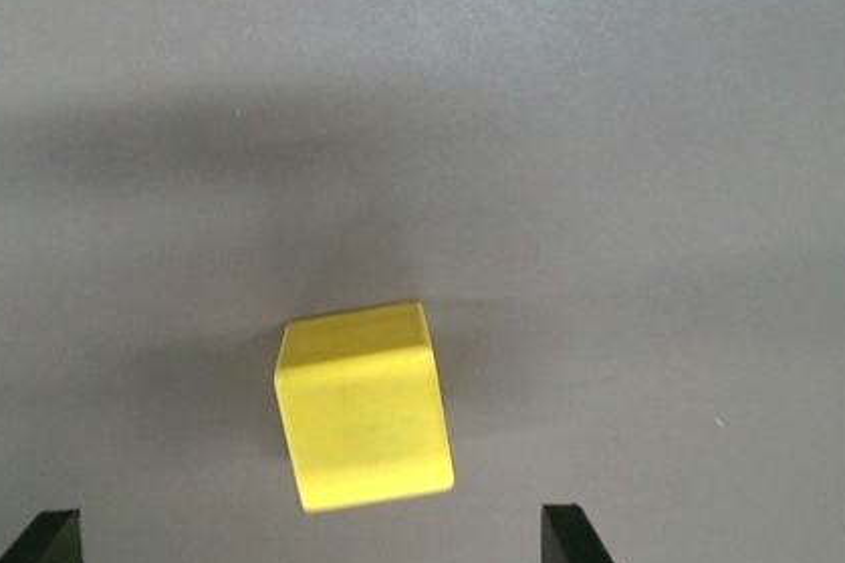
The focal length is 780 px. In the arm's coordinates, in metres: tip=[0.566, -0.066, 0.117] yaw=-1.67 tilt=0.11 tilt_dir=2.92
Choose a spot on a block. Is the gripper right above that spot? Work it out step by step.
Block: at (364, 406)
Spot straight below the gripper: (329, 368)
Gap right in the picture ≈ 0.011 m
Gap up in the picture ≈ -0.012 m
Picture right, in the arm's axes = (cos(yaw), sin(yaw)) = (cos(-1.67), sin(-1.67)) = (-0.099, -0.995)
Picture up, in the arm's axes = (-sin(yaw), cos(yaw)) = (0.995, -0.099)
Move = gap right × picture right + gap up × picture up = 0.011 × (-0.099, -0.995) + (-0.012) × (0.995, -0.099) = (-0.013, -0.010) m
New position = tip + move = (0.566, -0.066) + (-0.013, -0.010) = (0.553, -0.076) m
Distance to move = √((-0.013)² + (-0.010)²) = 0.016 m
Lined up (within 0.02 m)? 0.016 < 0.02, so yes
